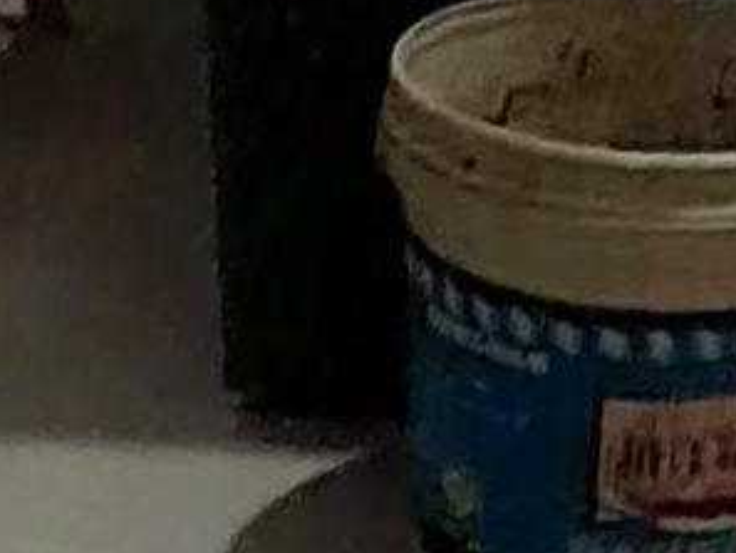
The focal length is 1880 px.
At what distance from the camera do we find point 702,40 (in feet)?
3.240

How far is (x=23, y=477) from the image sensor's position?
3.952ft

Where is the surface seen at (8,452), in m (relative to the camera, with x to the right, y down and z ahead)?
(-0.230, 0.113, 1.216)

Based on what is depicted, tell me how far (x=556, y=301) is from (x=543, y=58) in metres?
0.178

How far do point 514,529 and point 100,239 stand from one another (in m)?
0.574

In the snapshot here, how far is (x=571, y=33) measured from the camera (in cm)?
99.3

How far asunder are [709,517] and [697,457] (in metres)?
0.041

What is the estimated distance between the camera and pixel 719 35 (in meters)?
0.981

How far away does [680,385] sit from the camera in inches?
35.89

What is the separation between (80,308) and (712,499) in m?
0.631

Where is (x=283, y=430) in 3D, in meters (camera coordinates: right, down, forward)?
(-0.057, 0.104, 1.274)

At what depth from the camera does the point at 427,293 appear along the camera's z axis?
3.148 feet

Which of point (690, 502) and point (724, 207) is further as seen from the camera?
point (690, 502)

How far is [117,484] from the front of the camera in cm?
118.3

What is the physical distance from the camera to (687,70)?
101.1cm

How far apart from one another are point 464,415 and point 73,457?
0.347 meters

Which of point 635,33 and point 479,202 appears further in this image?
point 635,33

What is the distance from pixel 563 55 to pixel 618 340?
0.633 feet

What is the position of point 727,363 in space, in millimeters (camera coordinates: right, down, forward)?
(175, 42, 906)

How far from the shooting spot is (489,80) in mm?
1046
